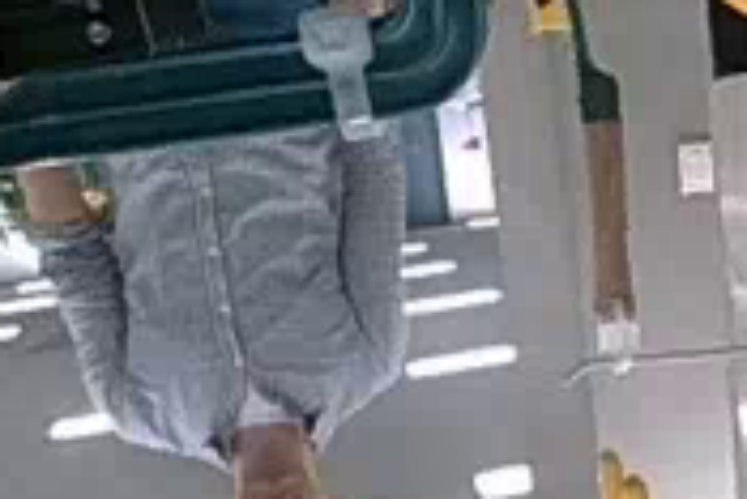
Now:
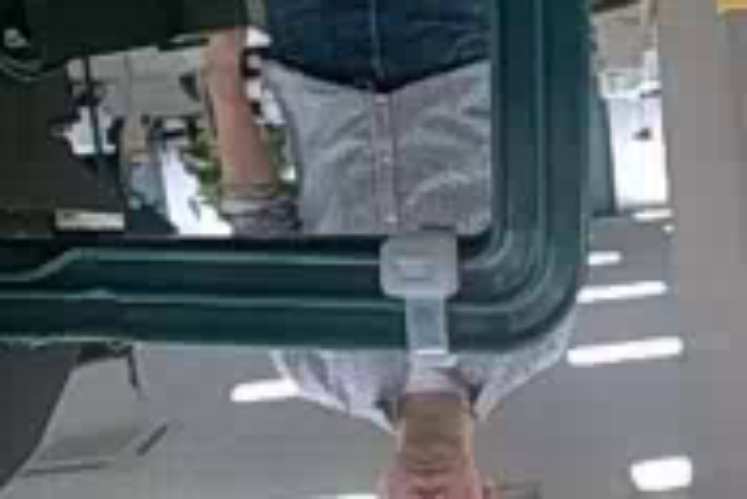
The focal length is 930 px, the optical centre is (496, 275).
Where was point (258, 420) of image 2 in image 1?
[72, 460]
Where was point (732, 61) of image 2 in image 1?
[549, 79]
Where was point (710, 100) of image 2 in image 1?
[531, 116]
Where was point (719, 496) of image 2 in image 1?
out of view
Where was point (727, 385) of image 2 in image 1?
[559, 394]
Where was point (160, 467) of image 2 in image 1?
out of view
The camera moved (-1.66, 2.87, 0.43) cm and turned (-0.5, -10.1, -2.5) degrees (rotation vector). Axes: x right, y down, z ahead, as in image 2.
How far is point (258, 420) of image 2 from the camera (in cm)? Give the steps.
In image 1: (72, 460)
Lens distortion: small
With the camera's turn undone = (72, 460) rotated by (0.5, 10.1, 2.5) degrees = (251, 426)
Parallax in x = 251 - 258 = -7 px, too small to triangulate
Depth by eye ~ 385.7 cm
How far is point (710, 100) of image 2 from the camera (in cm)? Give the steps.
In image 1: (531, 116)
Lens distortion: small
With the camera's turn undone = (531, 116) rotated by (0.5, 10.1, 2.5) degrees = (705, 109)
Parallax in y = 109 - 100 = 9 px, too small to triangulate
Depth by eye ~ 255.3 cm
